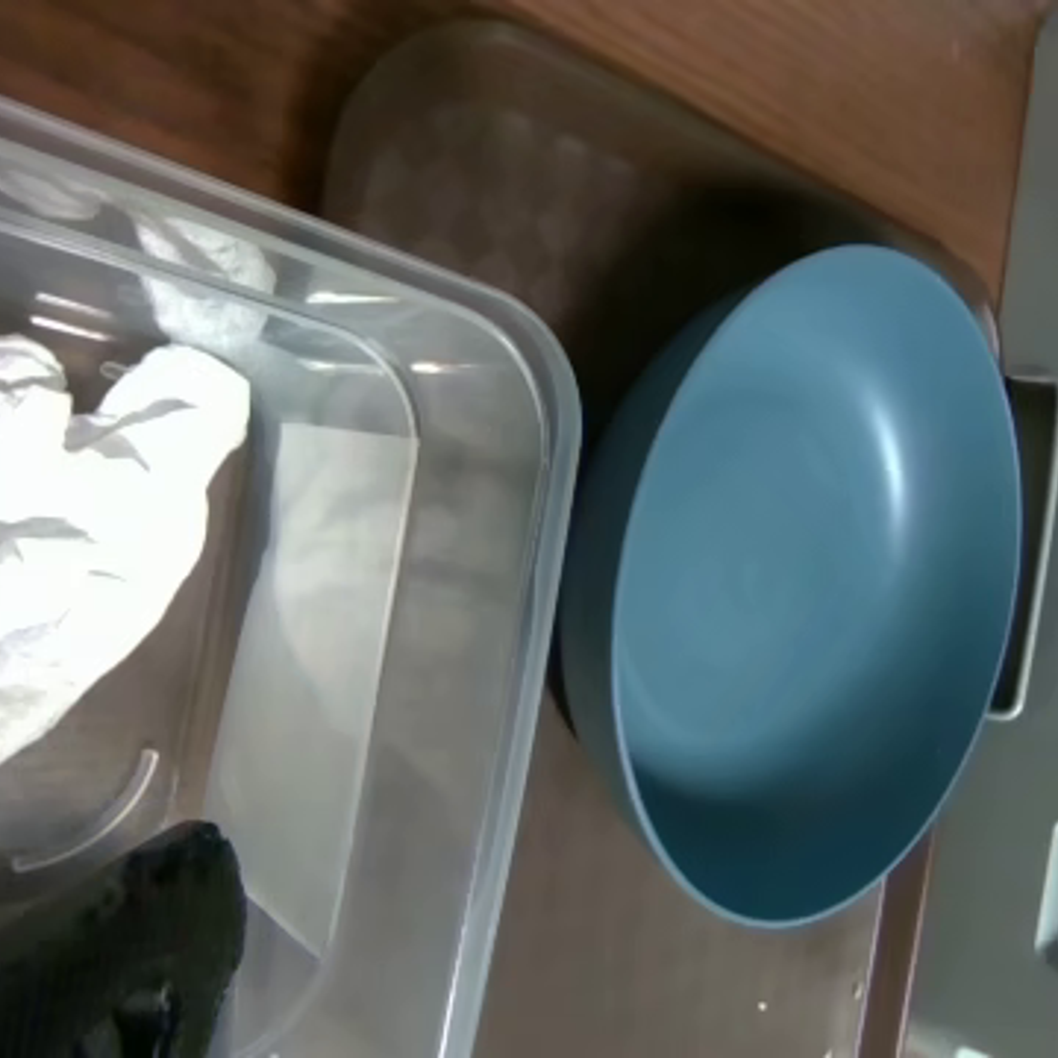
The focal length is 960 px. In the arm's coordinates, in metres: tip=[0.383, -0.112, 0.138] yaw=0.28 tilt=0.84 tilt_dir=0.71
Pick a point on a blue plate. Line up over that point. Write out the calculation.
Blue plate: pixel (792, 586)
Spot straight below the gripper: (166, 623)
Offset right in the picture ~ 0.206 m
Offset up in the picture ~ -0.020 m (measured in the arm's xy plane; from this camera angle, the point appears above the landing spot)
Picture right, in the arm's axes = (cos(yaw), sin(yaw)) = (cos(0.28), sin(0.28)) = (0.961, 0.276)
Picture up, in the arm's axes = (-sin(yaw), cos(yaw)) = (-0.276, 0.961)
Move = offset right * picture right + offset up * picture up = 0.206 * (0.961, 0.276) + (-0.020) * (-0.276, 0.961) = (0.203, 0.038) m
New position = tip + move = (0.383, -0.112) + (0.203, 0.038) = (0.586, -0.074) m
Distance to move = sqrt(0.203**2 + 0.038**2) = 0.207 m
Lined up already (within 0.02 m)? 0.207 >= 0.02, so no
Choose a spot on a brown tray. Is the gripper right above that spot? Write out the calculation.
Brown tray: pixel (524, 171)
Spot straight below the gripper: (166, 623)
Offset right in the picture ~ 0.092 m
Offset up in the picture ~ 0.103 m
Picture right, in the arm's axes = (cos(yaw), sin(yaw)) = (cos(0.28), sin(0.28)) = (0.961, 0.276)
Picture up, in the arm's axes = (-sin(yaw), cos(yaw)) = (-0.276, 0.961)
Move = offset right * picture right + offset up * picture up = 0.092 * (0.961, 0.276) + 0.103 * (-0.276, 0.961) = (0.060, 0.124) m
New position = tip + move = (0.383, -0.112) + (0.060, 0.124) = (0.443, 0.012) m
Distance to move = sqrt(0.060**2 + 0.124**2) = 0.138 m
Lined up (within 0.02 m)? 0.138 >= 0.02, so no
